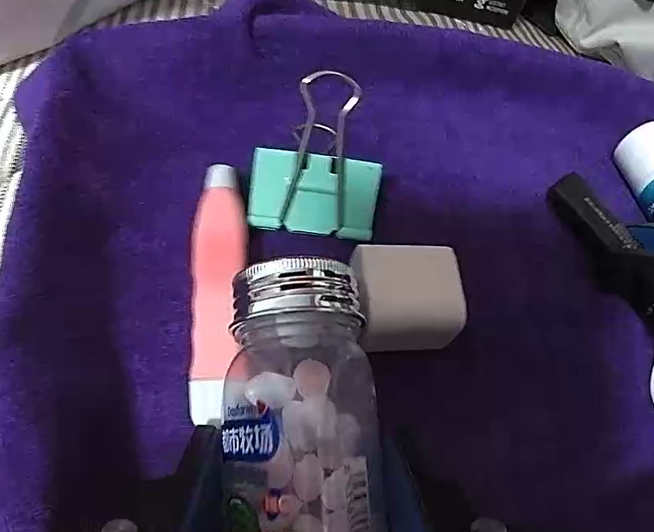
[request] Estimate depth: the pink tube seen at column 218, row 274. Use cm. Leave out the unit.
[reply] 14
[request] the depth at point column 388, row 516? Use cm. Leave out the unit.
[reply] 10
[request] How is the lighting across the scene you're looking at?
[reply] It is fairly dim and uneven, with dark shadows falling across parts of the cloth.
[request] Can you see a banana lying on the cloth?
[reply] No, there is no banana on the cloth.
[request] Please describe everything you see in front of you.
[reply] I see a purple cloth with a mint-green binder clip, a slim pink and white object, a beige block and a clear bottle with a silver lid and pale, rounded pieces inside. A black object and a white and blue item are partly visible at the right edge. Behind the cloth there is striped fabric with a few other things at the top edge.
